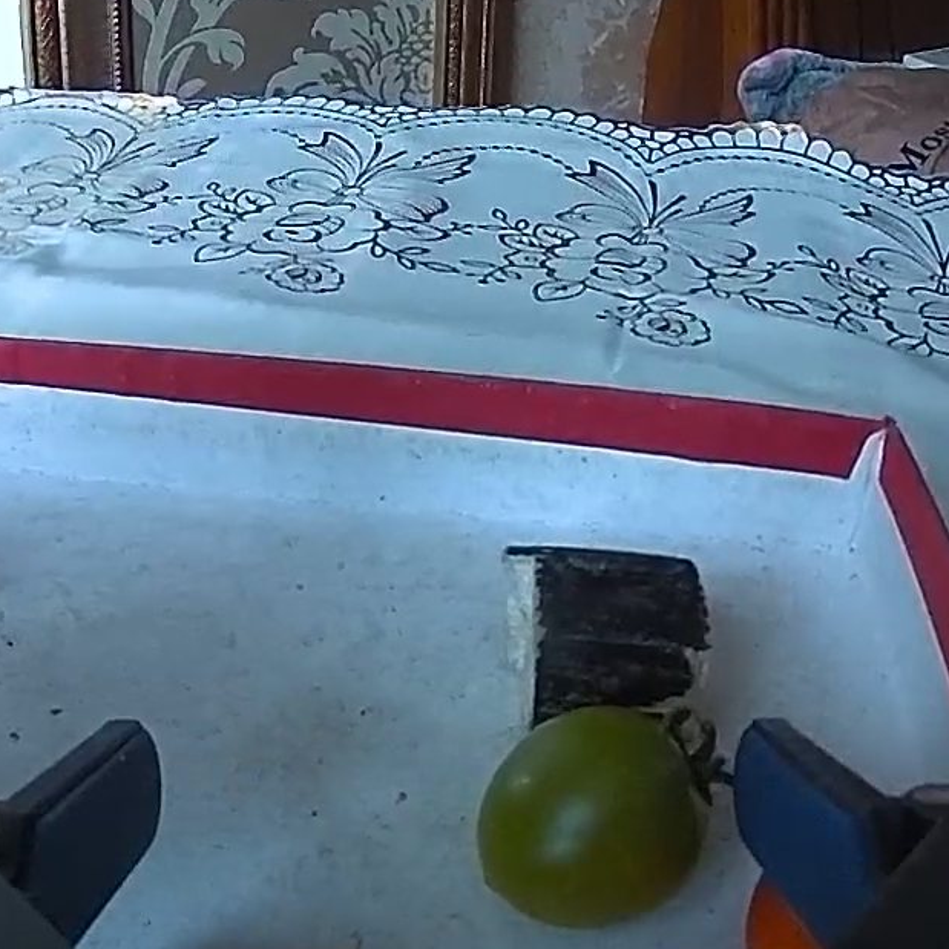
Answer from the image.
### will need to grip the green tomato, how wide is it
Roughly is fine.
3 centimetres

